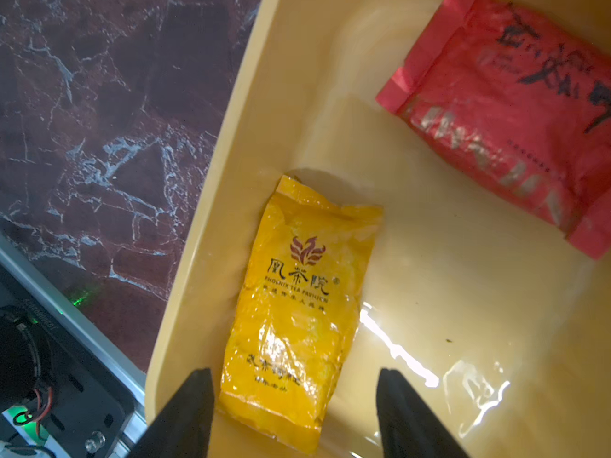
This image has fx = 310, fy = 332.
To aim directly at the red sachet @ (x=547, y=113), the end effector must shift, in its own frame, up.
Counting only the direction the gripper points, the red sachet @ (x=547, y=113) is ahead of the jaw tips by 1.9 inches.
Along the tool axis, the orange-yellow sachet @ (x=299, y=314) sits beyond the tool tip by 1.7 inches.
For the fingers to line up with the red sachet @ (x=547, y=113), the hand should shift 3.4 inches right.
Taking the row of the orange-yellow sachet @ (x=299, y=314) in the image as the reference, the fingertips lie below it.
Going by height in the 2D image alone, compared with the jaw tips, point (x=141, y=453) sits lower.
